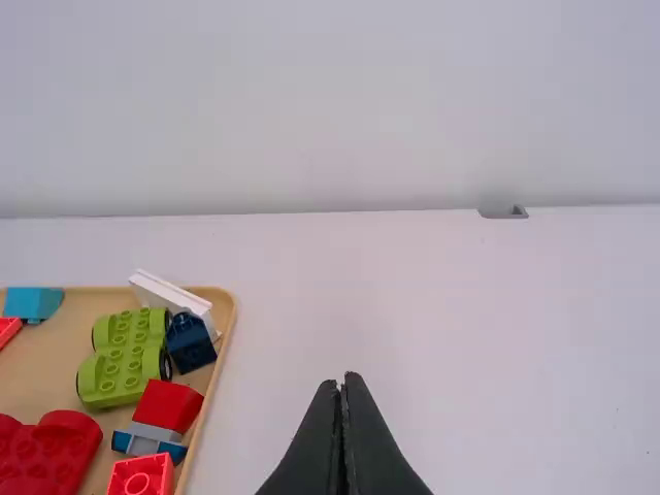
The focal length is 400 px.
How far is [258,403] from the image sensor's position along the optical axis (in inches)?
12.09

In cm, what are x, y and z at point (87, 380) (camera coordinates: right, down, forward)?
(-18.2, 9.3, 28.8)

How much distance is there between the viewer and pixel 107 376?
29.5 cm

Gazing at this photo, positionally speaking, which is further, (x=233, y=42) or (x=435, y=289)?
(x=233, y=42)

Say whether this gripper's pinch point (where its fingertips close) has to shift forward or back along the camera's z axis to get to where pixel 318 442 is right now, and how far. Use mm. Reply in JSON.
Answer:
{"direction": "back", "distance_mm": 31}

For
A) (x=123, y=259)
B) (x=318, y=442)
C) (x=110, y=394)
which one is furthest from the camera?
(x=123, y=259)

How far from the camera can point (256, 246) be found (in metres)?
0.49

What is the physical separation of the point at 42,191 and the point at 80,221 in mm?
75

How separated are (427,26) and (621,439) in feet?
1.47

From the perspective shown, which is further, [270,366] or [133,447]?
[270,366]

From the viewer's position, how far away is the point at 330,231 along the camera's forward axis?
52.3cm

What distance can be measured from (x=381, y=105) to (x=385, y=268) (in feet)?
0.71

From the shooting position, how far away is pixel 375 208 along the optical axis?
1.958 ft

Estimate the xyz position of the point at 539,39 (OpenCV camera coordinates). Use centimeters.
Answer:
(24.2, -25.5, 47.9)

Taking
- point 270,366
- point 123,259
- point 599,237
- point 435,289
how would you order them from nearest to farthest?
point 270,366 → point 435,289 → point 123,259 → point 599,237

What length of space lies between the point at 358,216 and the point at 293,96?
0.578ft

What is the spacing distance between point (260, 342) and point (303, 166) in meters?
0.28

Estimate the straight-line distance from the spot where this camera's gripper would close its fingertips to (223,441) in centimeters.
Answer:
22.6

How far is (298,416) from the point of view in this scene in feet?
0.98

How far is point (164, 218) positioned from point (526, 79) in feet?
1.67

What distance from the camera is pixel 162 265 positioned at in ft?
1.50

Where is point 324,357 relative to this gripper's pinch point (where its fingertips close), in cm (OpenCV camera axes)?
(-1.3, 5.7, 25.1)

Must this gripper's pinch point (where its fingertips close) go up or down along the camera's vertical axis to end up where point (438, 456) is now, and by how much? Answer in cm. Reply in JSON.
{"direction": "down", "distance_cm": 10.6}

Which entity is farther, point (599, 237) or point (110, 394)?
point (599, 237)

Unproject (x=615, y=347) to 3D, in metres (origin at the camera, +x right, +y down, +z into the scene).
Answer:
(0.245, 0.085, 0.353)

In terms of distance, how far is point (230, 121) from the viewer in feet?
1.70

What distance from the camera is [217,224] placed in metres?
0.54
